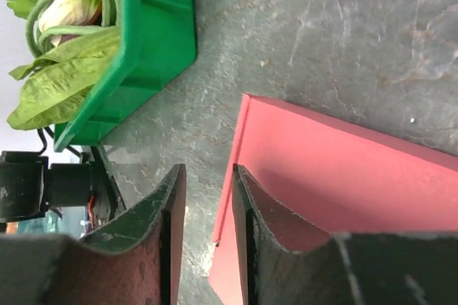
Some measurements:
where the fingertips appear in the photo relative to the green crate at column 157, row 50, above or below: Below
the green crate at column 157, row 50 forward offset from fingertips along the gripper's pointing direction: 11.7 cm
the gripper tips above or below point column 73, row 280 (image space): Above
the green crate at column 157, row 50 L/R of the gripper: Left
